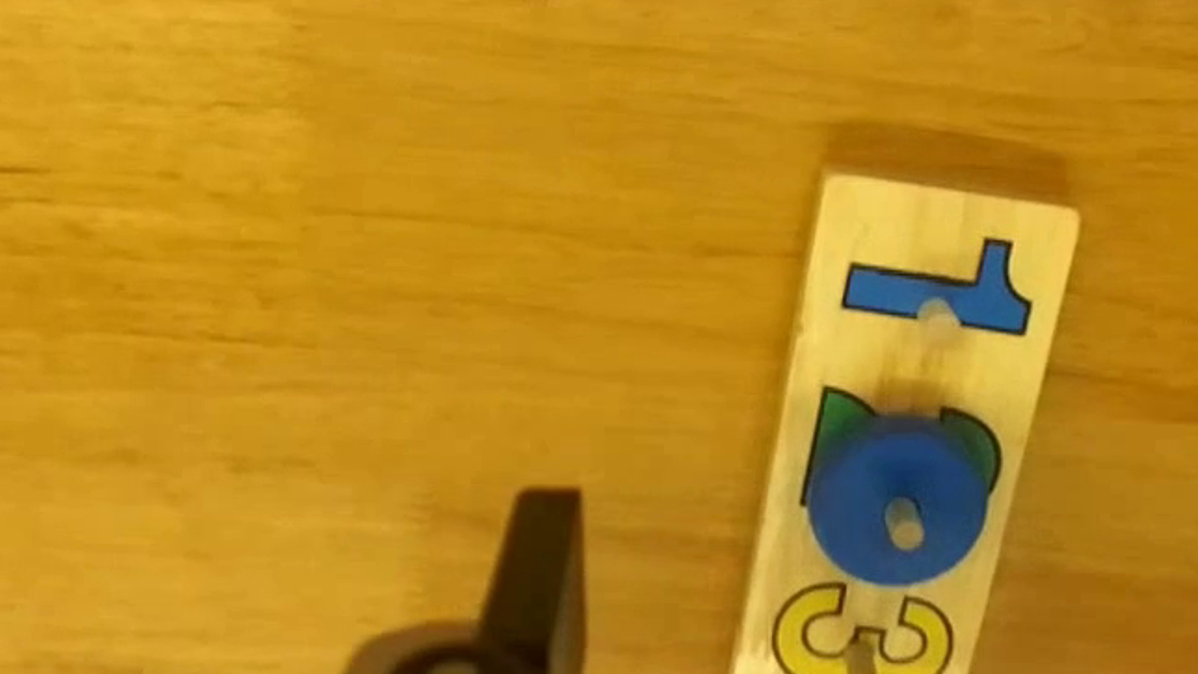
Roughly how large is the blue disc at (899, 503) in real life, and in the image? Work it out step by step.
Actual size ≈ 3.8 cm
Endpoints: (827, 556), (968, 453)
Apparent size = √((968 - 827)² + (556 - 453)²) = 175 px
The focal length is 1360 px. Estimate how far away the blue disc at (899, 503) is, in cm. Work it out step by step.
Distance = focal length × actual size / apparent size = 1360 × 3.8 / 175 = 29.5 cm
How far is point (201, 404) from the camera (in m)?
0.301
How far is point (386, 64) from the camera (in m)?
0.276
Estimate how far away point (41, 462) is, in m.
0.306
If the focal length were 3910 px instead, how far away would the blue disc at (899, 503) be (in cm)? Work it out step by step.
Distance = focal length × actual size / apparent size = 3910 × 3.8 / 175 = 84.9 cm
